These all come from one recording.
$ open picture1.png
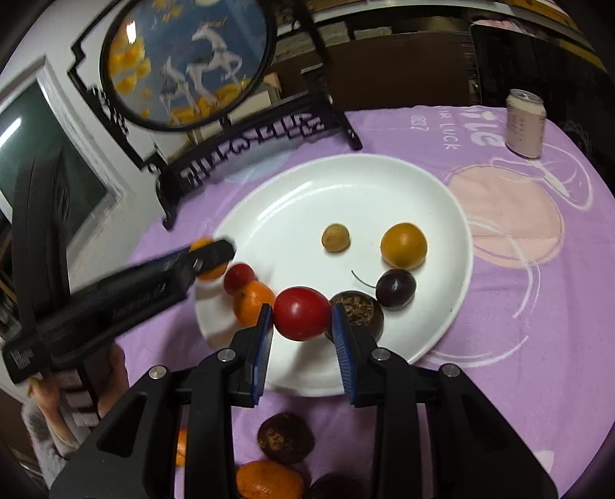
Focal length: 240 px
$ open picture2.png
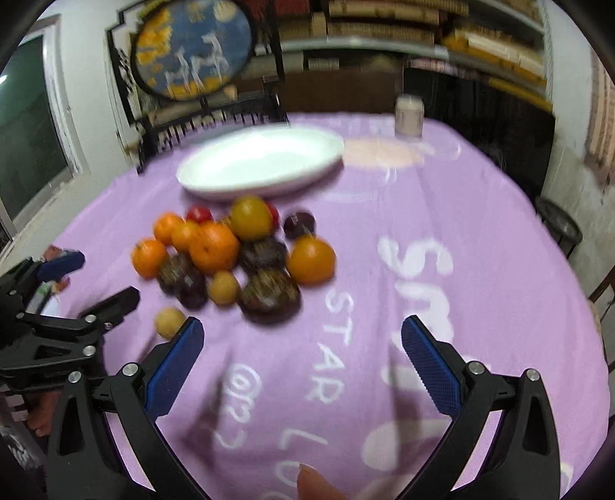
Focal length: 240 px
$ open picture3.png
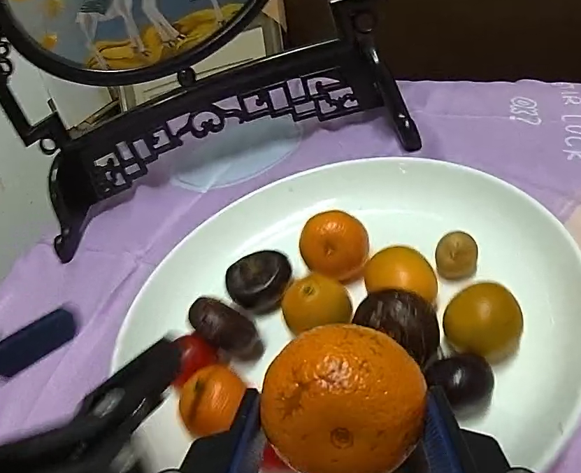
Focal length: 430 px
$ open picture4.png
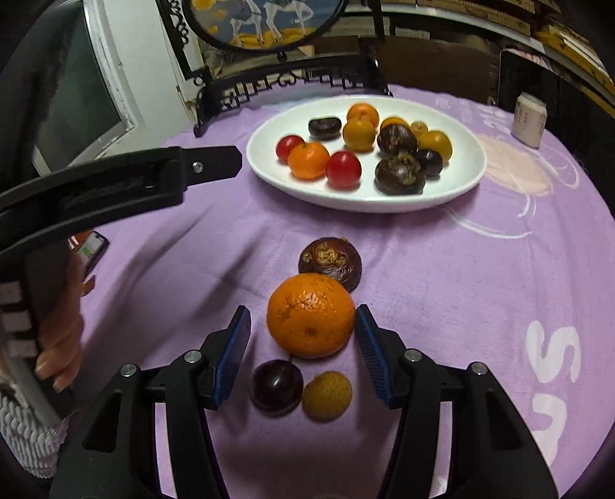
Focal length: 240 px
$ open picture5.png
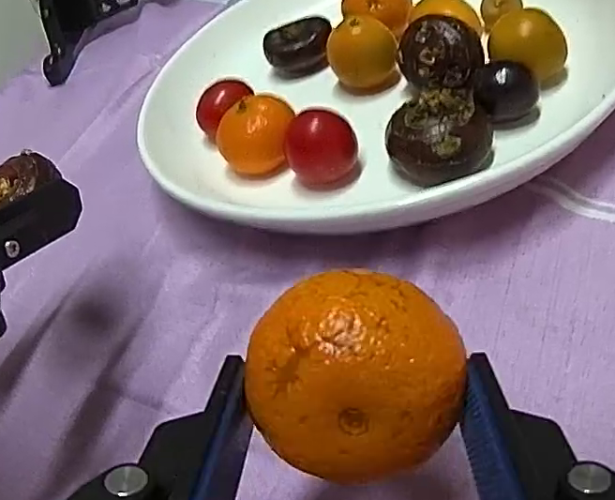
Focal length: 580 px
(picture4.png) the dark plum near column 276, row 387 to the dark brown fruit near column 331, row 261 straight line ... 7.7 cm
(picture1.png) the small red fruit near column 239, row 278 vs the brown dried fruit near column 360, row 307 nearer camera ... the brown dried fruit
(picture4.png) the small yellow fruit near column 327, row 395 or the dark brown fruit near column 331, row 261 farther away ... the dark brown fruit
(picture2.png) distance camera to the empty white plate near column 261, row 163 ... 35.5 cm
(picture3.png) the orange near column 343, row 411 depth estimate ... 9.5 cm
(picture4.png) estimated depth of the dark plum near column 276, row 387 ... 9.5 cm
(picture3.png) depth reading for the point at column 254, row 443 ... 9.9 cm
